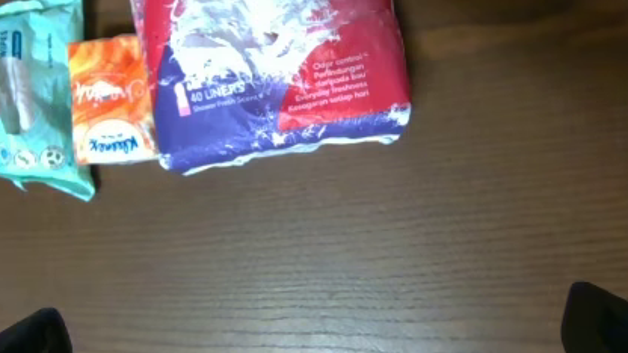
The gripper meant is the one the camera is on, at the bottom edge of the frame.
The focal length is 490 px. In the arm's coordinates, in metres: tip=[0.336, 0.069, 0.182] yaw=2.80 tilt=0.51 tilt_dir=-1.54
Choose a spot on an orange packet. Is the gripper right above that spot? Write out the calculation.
Orange packet: at (113, 124)
Where the gripper would land: (368, 234)
Gap right in the picture ≈ -0.140 m
Gap up in the picture ≈ 0.062 m
Picture right, in the arm's axes = (cos(yaw), sin(yaw)) = (cos(2.80), sin(2.80)) = (-0.942, 0.335)
Picture up, in the arm's axes = (-sin(yaw), cos(yaw)) = (-0.335, -0.942)
Move = gap right · picture right + gap up · picture up = -0.140 · (-0.942, 0.335) + 0.062 · (-0.335, -0.942) = (0.111, -0.105) m
Goal = tip + move = (0.336, 0.069) + (0.111, -0.105) = (0.447, -0.036) m
Length of the move = √(0.111² + (-0.105)²) = 0.153 m
Lined up (within 0.02 m)? 0.153 ≥ 0.02, so no
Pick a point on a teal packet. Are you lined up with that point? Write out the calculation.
Teal packet: at (20, 36)
Where the gripper would land: (368, 234)
Gap right in the picture ≈ -0.200 m
Gap up in the picture ≈ 0.114 m
Picture right, in the arm's axes = (cos(yaw), sin(yaw)) = (cos(2.80), sin(2.80)) = (-0.942, 0.335)
Picture up, in the arm's axes = (-sin(yaw), cos(yaw)) = (-0.335, -0.942)
Move = gap right · picture right + gap up · picture up = -0.200 · (-0.942, 0.335) + 0.114 · (-0.335, -0.942) = (0.150, -0.174) m
Goal = tip + move = (0.336, 0.069) + (0.150, -0.174) = (0.486, -0.105) m
Length of the move = √(0.150² + (-0.174)²) = 0.230 m
Lined up (within 0.02 m)? 0.230 ≥ 0.02, so no
